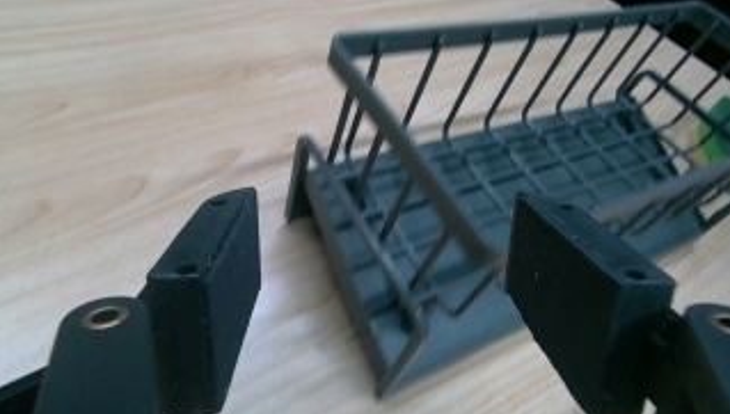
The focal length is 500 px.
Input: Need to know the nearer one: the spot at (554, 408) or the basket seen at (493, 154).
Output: The spot at (554, 408) and the basket seen at (493, 154) differ in depth, and the closer of them is the spot at (554, 408).
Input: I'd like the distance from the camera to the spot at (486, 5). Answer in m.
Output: The spot at (486, 5) has a depth from the camera of 0.445 meters.
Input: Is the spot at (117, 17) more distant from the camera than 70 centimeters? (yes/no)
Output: no
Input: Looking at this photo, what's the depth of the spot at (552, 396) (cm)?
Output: The spot at (552, 396) appears at a camera distance of 21.9 centimeters.
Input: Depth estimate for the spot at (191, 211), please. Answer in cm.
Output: The z-distance from the camera to the spot at (191, 211) is 22.8 centimeters.
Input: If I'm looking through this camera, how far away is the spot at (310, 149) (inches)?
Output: The estimated depth of the spot at (310, 149) from the camera is 8.3 inches.
